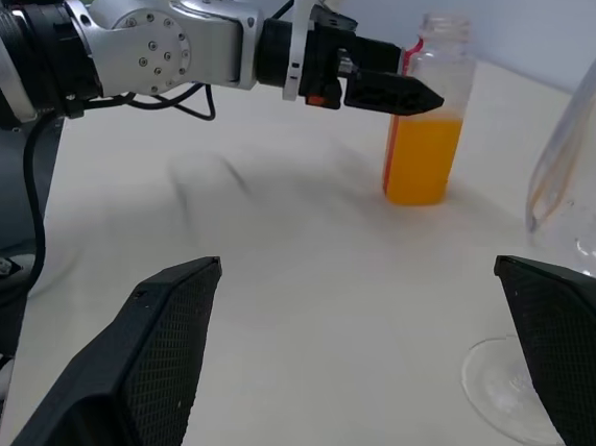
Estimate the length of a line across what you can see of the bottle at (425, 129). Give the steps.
Real size: about 15.6 cm
Edges: (410, 204), (449, 15)
Size in pixels = sqrt((449 - 410)^2 + (204 - 15)^2) = 193 px
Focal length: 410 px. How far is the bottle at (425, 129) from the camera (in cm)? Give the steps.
Distance from the camera = focal length * real size / size in pixels = 410 * 15.6 / 193 = 33.1 cm
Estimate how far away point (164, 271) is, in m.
0.09
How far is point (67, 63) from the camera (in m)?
0.26
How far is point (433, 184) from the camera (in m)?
0.37
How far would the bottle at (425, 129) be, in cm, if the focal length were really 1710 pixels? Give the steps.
Distance from the camera = focal length * real size / size in pixels = 1710 * 15.6 / 193 = 138.2 cm
